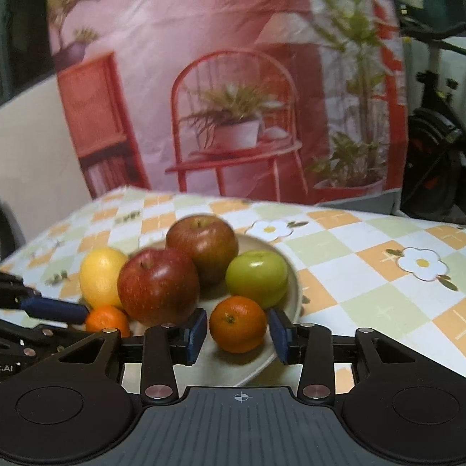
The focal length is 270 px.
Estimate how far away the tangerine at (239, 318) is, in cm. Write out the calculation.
Physical span ~ 3.7 cm
Edges: (229, 352), (246, 297)
Span in pixels = sqrt((246 - 229)**2 + (352 - 297)**2) = 58 px
Distance from the camera = focal length * physical span / span in pixels = 270 * 3.7 / 58 = 17.2 cm
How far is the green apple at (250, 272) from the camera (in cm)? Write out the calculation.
Physical span ~ 4.6 cm
Edges: (230, 263), (286, 288)
Span in pixels = sqrt((286 - 230)**2 + (288 - 263)**2) = 61 px
Distance from the camera = focal length * physical span / span in pixels = 270 * 4.6 / 61 = 20.4 cm
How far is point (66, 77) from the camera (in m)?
0.561
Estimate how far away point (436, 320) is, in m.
0.160
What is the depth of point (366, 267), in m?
0.231
